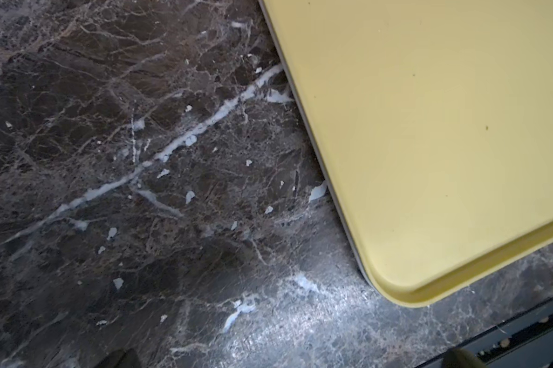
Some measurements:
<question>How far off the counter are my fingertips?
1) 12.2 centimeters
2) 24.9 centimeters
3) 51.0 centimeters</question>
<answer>1</answer>
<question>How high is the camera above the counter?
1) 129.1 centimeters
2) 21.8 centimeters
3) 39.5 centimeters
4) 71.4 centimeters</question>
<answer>2</answer>
